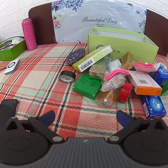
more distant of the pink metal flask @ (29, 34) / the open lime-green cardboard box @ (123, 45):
The pink metal flask
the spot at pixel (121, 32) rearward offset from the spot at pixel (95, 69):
158mm
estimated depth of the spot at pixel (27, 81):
273mm
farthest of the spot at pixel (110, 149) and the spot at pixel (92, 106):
The spot at pixel (92, 106)
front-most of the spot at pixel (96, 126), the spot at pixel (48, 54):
The spot at pixel (96, 126)
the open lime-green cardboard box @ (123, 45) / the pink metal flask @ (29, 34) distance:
479mm
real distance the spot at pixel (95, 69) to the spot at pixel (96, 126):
139mm
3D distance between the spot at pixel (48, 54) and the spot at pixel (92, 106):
318mm
